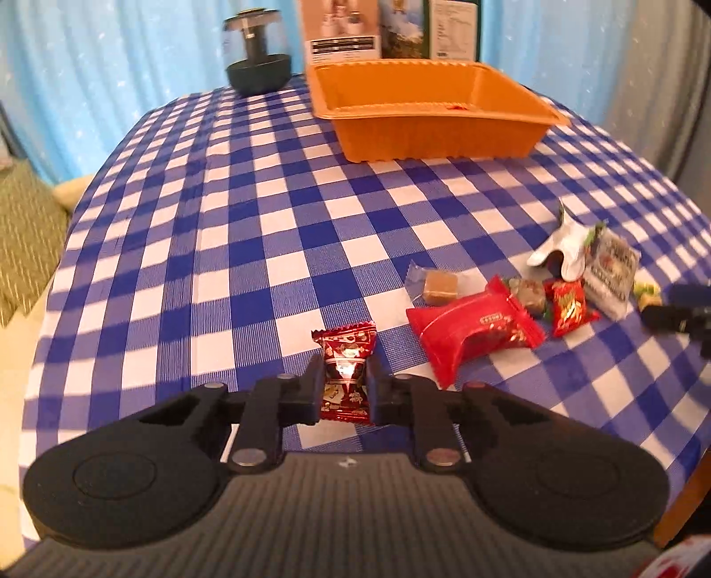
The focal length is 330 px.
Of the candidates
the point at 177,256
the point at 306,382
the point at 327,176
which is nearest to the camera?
the point at 306,382

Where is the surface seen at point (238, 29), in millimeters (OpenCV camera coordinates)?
(-189, -440, 432)

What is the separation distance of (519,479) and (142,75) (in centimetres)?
109.7

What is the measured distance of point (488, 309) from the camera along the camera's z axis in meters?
0.16

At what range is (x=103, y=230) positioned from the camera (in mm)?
274

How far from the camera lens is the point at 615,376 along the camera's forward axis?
0.495ft

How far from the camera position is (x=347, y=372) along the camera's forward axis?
5.58 inches

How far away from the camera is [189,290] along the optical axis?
0.713 ft

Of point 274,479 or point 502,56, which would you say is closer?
point 274,479

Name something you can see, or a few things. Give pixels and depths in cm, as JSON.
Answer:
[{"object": "small dark-red candy", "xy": [347, 375], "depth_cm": 14.1}]

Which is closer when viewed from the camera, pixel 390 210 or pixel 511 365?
pixel 511 365

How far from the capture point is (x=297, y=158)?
1.088 feet

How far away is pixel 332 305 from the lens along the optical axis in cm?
20.5

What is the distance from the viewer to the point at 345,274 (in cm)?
22.2

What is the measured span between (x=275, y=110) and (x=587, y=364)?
0.49 metres

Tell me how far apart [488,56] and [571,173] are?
2.226 feet

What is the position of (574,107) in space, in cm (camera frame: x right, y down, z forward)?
(71.3, -54.1, 74.7)

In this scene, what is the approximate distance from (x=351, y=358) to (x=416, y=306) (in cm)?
6.9
